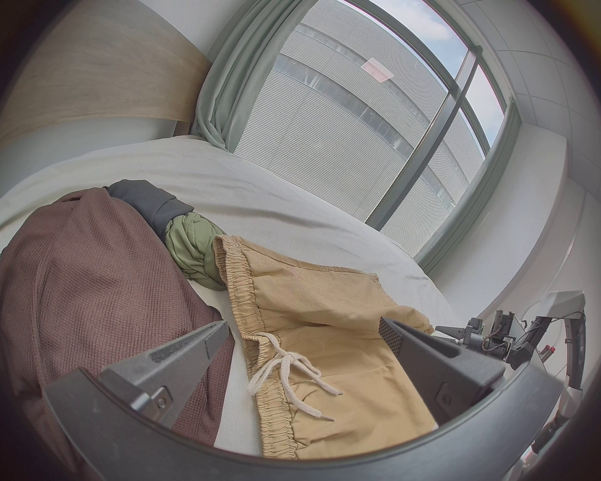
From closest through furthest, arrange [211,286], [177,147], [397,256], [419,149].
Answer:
[211,286]
[177,147]
[397,256]
[419,149]

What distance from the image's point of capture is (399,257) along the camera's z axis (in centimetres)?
95.0

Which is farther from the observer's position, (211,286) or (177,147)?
(177,147)

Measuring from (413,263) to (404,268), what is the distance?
0.42 metres

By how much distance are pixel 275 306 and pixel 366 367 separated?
0.599 feet

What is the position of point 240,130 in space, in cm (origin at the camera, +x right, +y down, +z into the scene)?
(-37.9, -70.5, 88.2)

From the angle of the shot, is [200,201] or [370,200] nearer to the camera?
[200,201]

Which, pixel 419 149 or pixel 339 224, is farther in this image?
pixel 419 149

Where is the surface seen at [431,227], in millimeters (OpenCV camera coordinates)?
(1401, -137, 1438)

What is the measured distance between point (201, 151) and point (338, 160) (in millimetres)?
936

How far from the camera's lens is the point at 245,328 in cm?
16.0

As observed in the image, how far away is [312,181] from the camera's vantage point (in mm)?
1213

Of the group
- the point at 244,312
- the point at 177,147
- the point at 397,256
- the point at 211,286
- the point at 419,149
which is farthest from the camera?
the point at 419,149

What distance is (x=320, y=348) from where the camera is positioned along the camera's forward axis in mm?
188

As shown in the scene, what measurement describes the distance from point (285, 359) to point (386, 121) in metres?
1.53

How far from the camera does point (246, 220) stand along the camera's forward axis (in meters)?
0.37

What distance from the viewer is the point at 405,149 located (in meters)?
1.13

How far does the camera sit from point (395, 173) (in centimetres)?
124.0

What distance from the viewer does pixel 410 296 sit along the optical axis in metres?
0.53

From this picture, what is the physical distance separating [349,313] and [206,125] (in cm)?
110.8

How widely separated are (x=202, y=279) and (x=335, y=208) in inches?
40.63

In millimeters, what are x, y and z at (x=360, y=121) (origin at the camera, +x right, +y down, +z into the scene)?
(446, -886, 999)

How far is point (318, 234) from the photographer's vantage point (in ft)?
1.75
